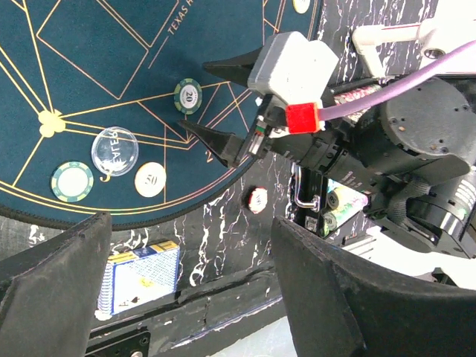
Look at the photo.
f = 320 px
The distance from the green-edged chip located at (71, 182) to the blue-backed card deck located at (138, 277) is 5.5 in.
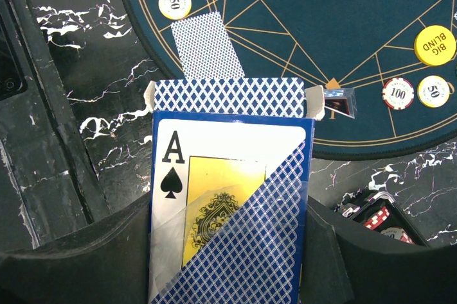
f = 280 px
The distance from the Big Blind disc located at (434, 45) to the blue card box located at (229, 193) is 15.0 in.
